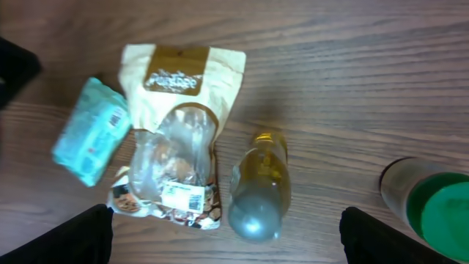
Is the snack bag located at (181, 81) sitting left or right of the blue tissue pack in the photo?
Right.
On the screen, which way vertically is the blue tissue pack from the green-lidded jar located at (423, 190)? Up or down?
Up.
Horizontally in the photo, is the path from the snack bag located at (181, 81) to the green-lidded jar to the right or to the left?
Right.
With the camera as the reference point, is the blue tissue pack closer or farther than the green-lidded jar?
Farther.
